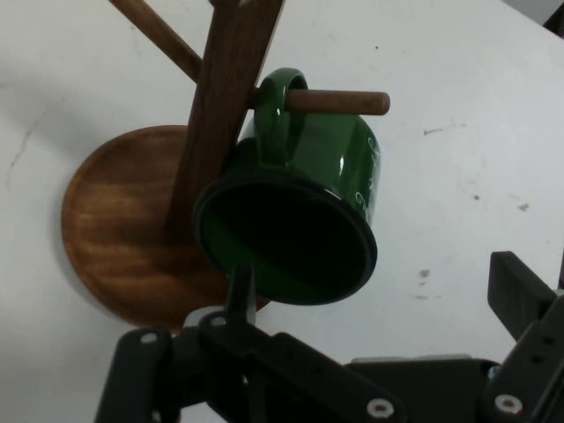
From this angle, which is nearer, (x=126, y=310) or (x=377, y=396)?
(x=377, y=396)

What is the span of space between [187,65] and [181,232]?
4.71 inches

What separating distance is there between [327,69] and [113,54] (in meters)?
0.179

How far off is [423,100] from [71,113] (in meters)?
0.300

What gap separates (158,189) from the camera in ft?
1.121

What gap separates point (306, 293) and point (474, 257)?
7.54 inches

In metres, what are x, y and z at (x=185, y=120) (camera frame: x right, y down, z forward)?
(-0.072, -0.067, 0.395)

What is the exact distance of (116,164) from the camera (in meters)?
0.340

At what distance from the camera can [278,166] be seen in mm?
237

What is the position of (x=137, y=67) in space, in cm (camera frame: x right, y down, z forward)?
(-11.0, -10.9, 40.5)

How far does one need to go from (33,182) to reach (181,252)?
0.103 metres

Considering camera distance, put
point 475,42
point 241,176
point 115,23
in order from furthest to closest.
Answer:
1. point 475,42
2. point 115,23
3. point 241,176

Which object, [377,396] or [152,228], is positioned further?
[152,228]

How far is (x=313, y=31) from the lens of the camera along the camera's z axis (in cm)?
48.9

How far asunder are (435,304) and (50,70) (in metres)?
0.319

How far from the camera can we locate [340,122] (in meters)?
0.268

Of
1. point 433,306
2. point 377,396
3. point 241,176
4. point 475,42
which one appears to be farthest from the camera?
point 475,42

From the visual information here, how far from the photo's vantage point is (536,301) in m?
0.149

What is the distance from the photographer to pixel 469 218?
43.3cm

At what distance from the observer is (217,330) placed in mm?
130

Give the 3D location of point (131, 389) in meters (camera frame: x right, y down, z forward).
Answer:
(-0.030, 0.036, 0.109)

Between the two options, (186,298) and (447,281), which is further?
(447,281)

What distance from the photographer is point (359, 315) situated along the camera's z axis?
0.358 metres
